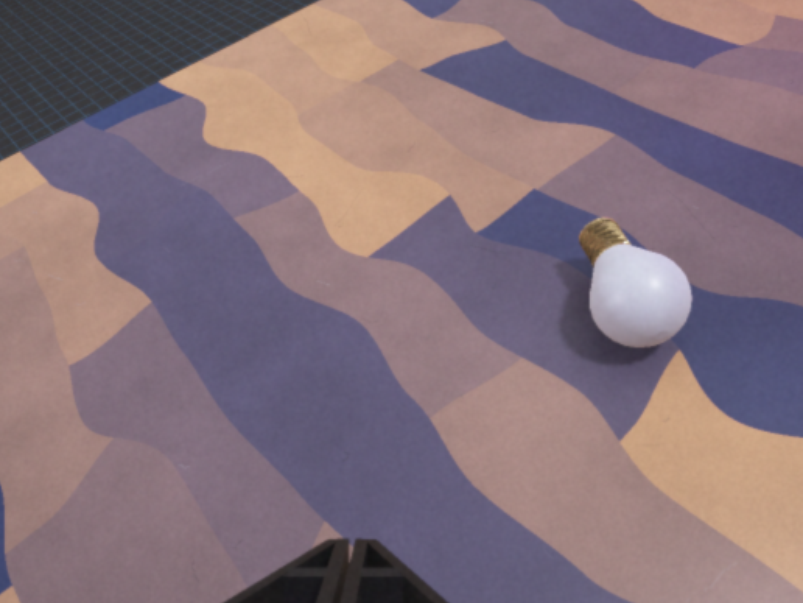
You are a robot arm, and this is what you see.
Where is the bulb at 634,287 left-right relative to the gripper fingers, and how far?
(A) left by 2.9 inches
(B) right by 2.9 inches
B
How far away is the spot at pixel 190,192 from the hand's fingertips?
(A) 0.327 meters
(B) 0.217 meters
B
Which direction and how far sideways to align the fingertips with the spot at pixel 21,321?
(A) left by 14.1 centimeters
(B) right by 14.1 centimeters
A
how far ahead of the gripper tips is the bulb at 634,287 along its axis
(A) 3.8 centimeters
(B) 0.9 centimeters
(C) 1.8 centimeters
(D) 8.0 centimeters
D
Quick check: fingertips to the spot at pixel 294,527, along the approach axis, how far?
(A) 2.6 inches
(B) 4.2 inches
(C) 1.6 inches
A
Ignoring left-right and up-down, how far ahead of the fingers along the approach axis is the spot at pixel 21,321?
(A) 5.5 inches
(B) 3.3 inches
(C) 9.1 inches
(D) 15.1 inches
A
